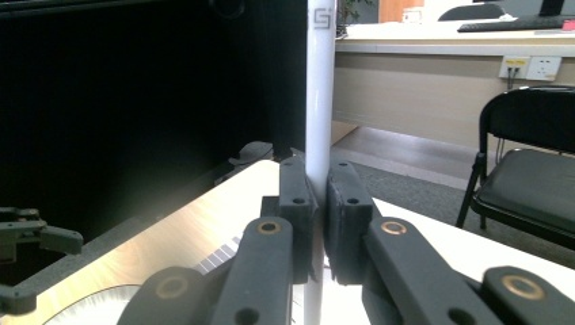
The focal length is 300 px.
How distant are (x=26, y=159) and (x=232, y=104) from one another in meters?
0.943

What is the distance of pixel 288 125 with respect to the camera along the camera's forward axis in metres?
1.691

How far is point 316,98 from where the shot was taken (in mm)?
85

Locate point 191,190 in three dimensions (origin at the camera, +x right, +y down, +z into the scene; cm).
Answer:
(-52.0, 15.9, 161.6)

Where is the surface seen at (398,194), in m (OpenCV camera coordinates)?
(0.584, 0.173, 1.541)

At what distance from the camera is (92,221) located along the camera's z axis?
48.69 inches

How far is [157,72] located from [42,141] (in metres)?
0.503

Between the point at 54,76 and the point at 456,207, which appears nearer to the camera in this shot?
the point at 54,76

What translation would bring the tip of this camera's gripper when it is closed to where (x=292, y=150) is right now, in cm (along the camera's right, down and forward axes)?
(2.5, -6.9, 166.8)

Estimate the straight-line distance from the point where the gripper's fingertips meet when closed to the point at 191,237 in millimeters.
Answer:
446

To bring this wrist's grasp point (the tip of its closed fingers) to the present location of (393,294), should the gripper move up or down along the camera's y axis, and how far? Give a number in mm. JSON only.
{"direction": "down", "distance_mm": 20}

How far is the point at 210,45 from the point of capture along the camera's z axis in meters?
1.447

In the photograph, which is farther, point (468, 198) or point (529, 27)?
point (529, 27)

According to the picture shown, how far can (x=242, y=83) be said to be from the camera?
5.501ft

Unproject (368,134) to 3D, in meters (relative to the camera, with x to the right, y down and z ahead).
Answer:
(0.604, -0.198, 2.182)

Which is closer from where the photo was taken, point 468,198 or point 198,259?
point 198,259

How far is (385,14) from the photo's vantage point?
4.243 metres

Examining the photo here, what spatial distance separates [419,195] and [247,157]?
1001mm

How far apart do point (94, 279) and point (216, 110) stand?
122.9 cm

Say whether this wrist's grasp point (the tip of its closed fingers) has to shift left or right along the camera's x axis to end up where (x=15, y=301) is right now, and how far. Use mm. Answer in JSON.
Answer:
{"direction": "left", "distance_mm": 227}

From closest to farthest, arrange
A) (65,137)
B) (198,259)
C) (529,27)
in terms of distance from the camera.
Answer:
(198,259) → (65,137) → (529,27)

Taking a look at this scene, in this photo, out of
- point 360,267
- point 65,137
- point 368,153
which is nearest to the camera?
point 360,267

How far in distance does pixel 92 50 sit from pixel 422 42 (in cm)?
134.9

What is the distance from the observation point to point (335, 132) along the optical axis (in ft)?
6.919

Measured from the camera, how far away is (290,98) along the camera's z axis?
62.72 inches

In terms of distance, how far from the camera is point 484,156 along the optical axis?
2.780ft

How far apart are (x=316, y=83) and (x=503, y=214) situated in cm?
93.9
